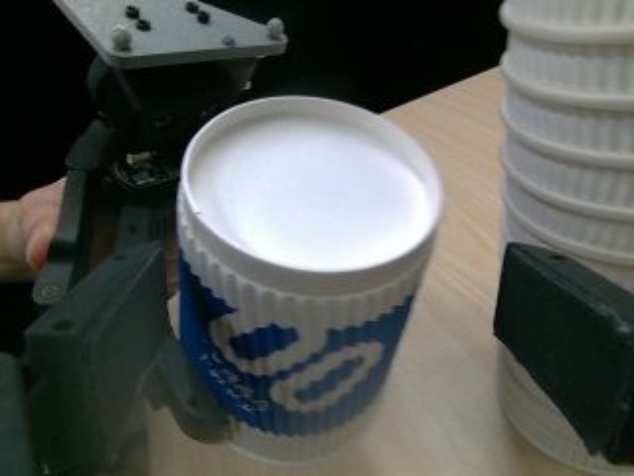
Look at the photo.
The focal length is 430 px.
### Could you estimate how far the surface at (262, 280) is from the camera?
81 mm

### Compute the depth of the surface at (113, 427) in camera coordinates.
67 mm

### If you stretched a string from the surface at (262, 280) straight to the surface at (56, 411), how long would it be?
38 mm

